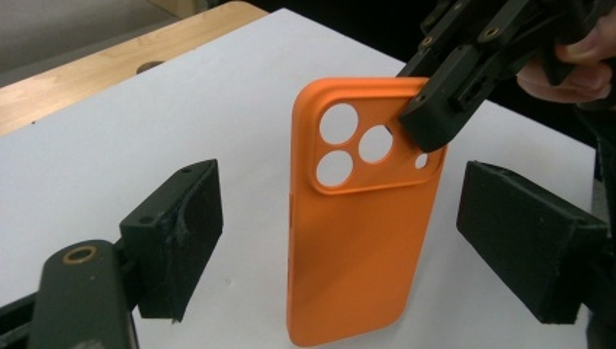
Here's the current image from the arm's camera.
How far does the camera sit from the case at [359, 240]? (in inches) 6.1
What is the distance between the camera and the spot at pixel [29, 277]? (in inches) 8.4
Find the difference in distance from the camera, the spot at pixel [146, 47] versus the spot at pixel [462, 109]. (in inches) 12.6
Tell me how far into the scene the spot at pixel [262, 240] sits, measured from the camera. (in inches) 10.1
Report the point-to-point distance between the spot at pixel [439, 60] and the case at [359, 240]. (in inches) 3.8
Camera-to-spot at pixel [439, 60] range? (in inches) 6.0
